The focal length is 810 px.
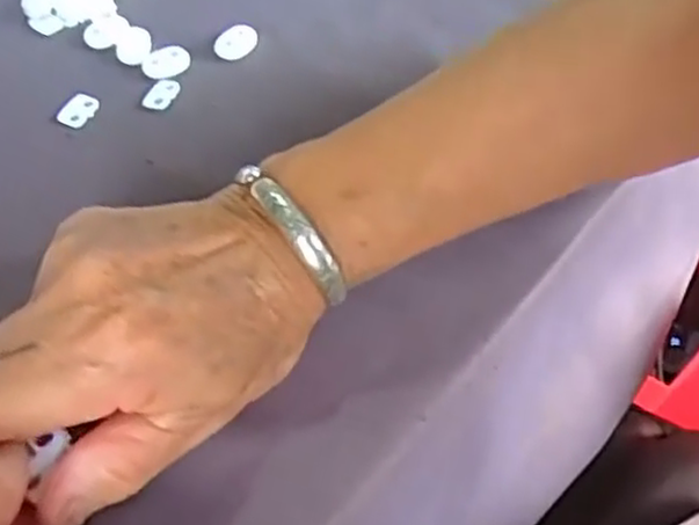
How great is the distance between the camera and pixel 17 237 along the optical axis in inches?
12.29

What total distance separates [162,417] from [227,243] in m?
0.057

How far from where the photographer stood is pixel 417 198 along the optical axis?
0.872ft

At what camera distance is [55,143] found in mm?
347

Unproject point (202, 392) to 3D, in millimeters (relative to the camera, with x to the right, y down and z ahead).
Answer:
(-43, 38, 235)

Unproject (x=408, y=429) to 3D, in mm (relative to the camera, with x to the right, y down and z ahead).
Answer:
(20, 57, 274)

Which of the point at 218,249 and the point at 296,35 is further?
the point at 296,35

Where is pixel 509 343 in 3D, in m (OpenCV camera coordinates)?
(0.060, 0.030, 0.303)

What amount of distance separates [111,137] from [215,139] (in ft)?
0.147

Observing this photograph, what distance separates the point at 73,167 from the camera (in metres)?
0.338

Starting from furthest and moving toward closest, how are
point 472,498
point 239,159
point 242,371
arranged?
point 239,159, point 472,498, point 242,371

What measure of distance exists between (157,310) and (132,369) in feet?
0.060

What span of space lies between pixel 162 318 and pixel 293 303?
1.83 inches

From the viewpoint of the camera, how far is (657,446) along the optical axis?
391mm

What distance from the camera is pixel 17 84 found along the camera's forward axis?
1.181 ft

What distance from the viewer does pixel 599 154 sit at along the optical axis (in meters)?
0.288

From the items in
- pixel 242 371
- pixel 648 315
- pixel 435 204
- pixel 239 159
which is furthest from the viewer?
pixel 648 315

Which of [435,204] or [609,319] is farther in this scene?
[609,319]

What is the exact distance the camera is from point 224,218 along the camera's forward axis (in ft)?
0.866

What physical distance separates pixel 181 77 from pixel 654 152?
0.208m

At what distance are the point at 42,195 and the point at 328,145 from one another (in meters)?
0.130

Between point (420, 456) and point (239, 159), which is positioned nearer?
point (420, 456)

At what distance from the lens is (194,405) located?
0.234m
